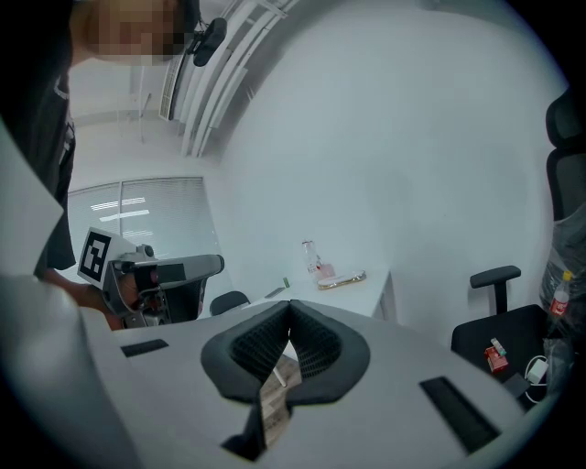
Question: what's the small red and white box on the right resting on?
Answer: it's resting on the seat of the black chair.

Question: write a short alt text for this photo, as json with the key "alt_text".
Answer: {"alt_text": "fisheye view past a black gripper in a white room, with a person holding a device on the left and a black chair on the right"}

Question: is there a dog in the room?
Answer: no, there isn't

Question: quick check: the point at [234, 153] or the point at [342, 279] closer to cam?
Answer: The point at [342, 279]

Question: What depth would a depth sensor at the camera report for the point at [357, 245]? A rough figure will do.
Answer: About 72 centimeters

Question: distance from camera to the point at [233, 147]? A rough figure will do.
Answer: About 147 centimeters

